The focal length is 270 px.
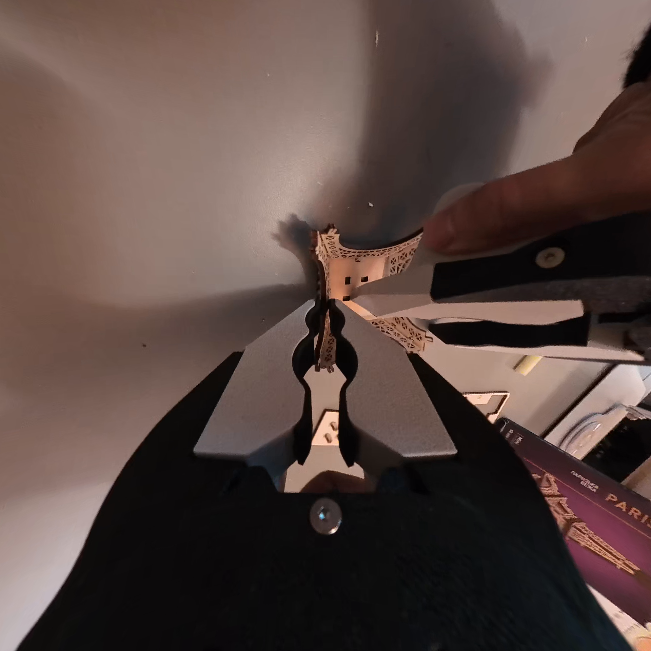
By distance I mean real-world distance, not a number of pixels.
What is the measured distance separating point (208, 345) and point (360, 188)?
11.4 centimetres

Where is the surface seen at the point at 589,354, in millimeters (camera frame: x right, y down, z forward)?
(117, 13, 122)

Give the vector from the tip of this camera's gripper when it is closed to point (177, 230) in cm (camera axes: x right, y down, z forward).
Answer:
(-6.5, -2.7, -3.3)

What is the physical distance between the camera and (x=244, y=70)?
0.104 metres

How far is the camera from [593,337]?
0.361 feet

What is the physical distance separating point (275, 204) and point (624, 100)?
0.130 m

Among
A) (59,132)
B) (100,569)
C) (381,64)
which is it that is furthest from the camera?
(381,64)

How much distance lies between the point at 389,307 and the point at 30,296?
15.0 cm

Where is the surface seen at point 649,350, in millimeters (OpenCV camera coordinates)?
(109, 8, 92)

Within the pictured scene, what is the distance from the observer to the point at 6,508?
14.6 cm

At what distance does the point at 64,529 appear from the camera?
16.4cm

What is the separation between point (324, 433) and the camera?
0.205m

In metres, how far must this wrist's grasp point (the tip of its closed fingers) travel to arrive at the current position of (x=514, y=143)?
0.142

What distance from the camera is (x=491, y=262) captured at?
82mm

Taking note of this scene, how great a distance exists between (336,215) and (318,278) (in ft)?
0.110

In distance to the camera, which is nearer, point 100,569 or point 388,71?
point 100,569

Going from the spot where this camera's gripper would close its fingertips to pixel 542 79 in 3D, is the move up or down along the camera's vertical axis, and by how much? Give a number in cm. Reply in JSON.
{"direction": "up", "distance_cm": 11.8}

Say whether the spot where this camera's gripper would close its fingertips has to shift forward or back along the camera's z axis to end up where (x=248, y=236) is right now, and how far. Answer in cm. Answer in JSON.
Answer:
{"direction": "back", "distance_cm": 2.2}

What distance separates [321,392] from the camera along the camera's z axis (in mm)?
190

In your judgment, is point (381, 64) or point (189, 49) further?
point (381, 64)

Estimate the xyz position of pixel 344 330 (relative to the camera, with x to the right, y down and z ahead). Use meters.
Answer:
(0.007, 0.002, 0.106)

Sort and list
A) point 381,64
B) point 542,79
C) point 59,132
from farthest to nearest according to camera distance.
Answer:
1. point 542,79
2. point 381,64
3. point 59,132

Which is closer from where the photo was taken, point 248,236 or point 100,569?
point 100,569

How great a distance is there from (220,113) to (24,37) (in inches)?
2.21

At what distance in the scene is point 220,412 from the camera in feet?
0.240

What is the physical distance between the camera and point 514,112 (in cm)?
15.0

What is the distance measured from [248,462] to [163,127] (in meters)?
0.122
